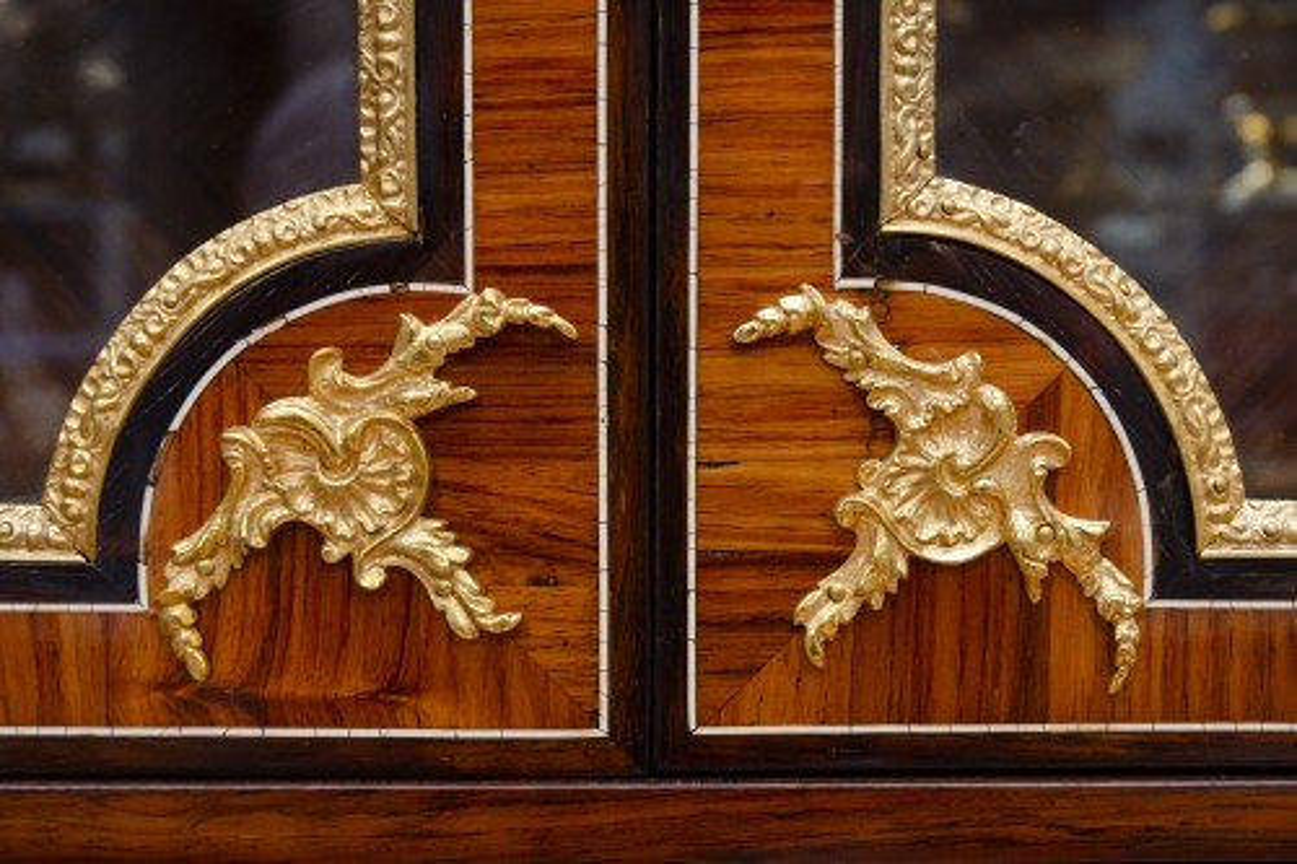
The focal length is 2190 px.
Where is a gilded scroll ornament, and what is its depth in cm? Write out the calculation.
Location: (351, 476)
Endpoints: (169, 636), (538, 304)
Apparent size = √((538 − 169)² + (636 − 304)²) = 496 px
Physical size ≈ 13.0 cm
Depth = focal length × physical size / apparent size = 2190 × 13.0 / 496 = 57.4 cm
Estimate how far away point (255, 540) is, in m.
0.573
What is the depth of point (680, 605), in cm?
57.9
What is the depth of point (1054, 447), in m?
0.577
